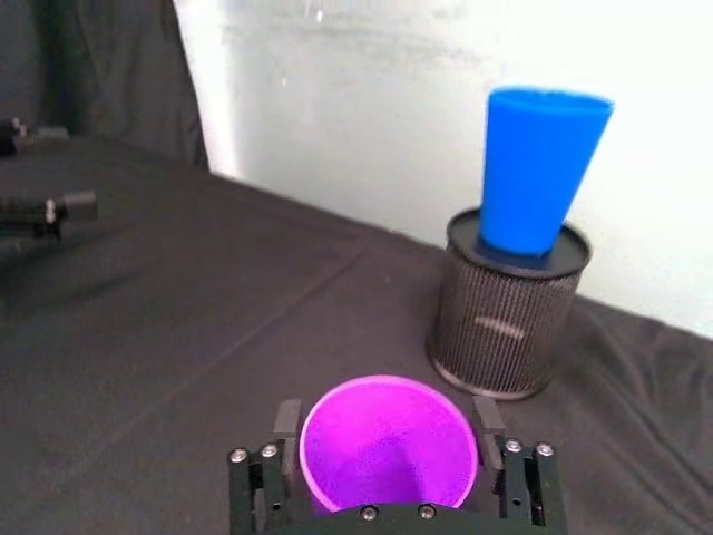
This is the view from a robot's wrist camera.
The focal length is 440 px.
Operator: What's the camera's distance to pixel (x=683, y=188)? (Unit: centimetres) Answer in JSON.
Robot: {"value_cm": 56.2}
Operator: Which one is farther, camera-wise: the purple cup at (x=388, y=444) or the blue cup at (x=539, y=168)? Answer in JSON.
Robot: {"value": "blue cup"}
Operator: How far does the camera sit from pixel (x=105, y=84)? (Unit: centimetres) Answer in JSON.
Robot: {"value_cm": 77.0}
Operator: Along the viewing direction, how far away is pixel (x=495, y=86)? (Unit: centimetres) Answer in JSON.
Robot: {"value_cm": 63.3}
